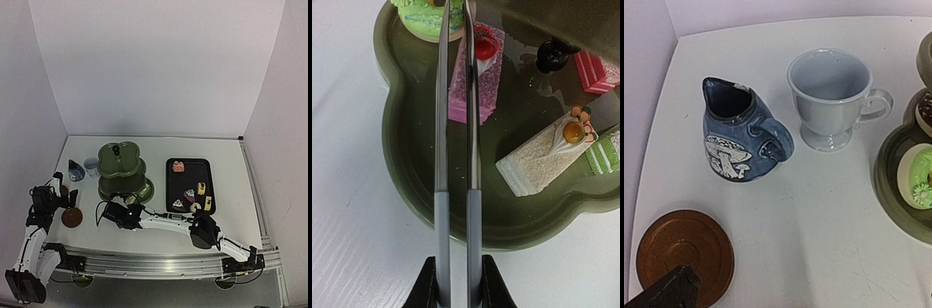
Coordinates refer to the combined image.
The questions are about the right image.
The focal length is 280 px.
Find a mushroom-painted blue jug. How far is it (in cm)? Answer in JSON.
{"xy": [738, 141], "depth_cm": 26.7}
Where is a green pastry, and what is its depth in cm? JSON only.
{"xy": [915, 170], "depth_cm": 25.6}
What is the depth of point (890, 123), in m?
0.363
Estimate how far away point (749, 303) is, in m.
0.229
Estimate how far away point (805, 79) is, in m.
0.308
